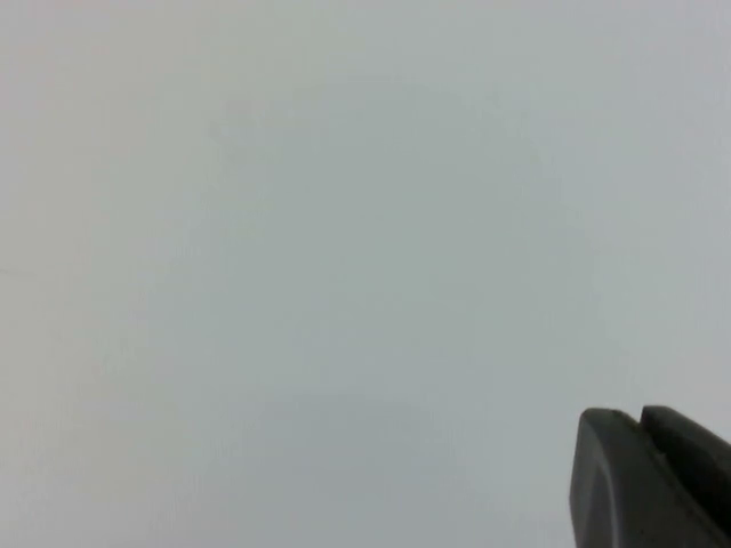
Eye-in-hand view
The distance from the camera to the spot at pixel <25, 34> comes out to 31 centimeters.
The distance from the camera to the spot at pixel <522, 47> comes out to 32 centimeters.
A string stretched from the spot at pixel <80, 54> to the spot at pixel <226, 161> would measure 8 centimeters.
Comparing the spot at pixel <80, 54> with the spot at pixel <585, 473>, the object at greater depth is the spot at pixel <80, 54>.
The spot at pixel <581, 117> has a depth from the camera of 32 centimeters.
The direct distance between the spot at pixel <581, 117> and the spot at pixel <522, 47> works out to 4 centimeters.
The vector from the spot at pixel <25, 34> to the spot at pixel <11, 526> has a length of 22 centimeters.
